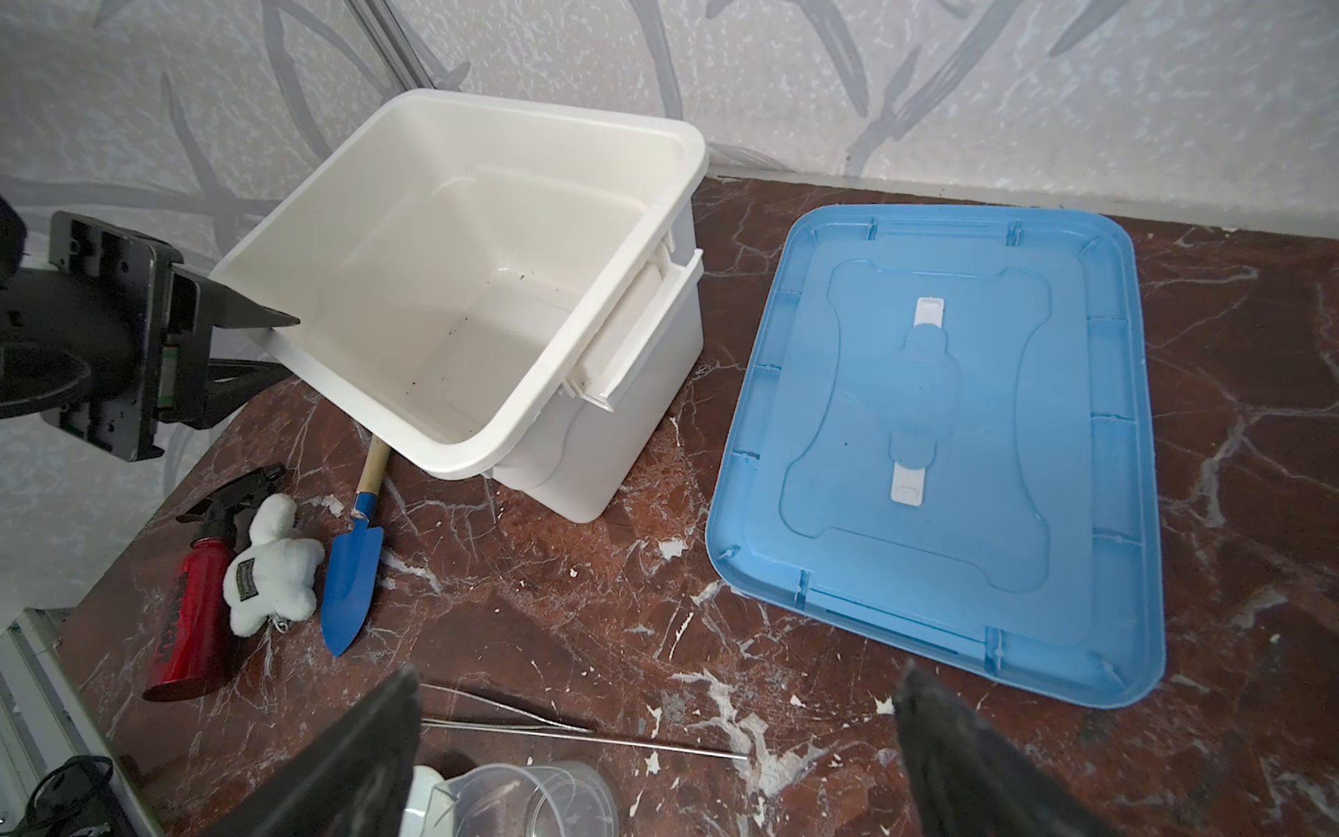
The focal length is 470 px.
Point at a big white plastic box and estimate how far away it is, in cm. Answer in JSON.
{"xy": [481, 257], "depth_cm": 52.4}
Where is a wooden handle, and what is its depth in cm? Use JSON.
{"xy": [374, 469], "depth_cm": 43.6}
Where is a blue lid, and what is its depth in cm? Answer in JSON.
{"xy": [936, 501], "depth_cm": 30.9}
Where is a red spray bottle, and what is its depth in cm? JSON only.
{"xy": [192, 649], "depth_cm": 37.2}
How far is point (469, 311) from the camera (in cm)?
52.3
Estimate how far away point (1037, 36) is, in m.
0.348
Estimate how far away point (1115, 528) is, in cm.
27.6
